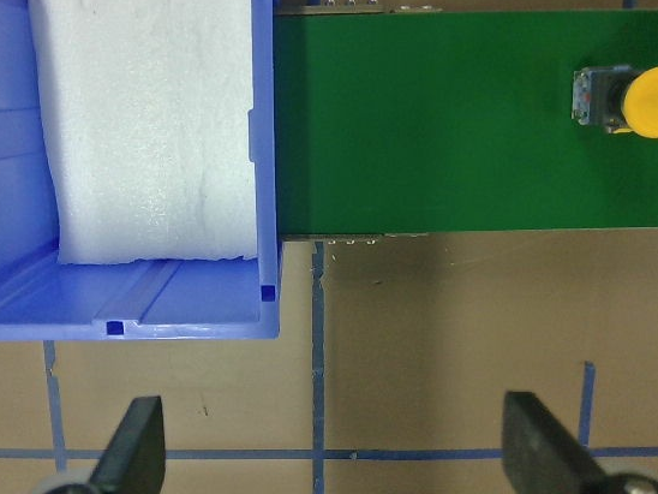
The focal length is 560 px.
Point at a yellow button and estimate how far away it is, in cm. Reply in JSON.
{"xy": [633, 103], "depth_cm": 31.1}
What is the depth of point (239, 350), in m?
0.496
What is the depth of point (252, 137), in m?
0.319
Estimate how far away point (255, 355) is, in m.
0.497
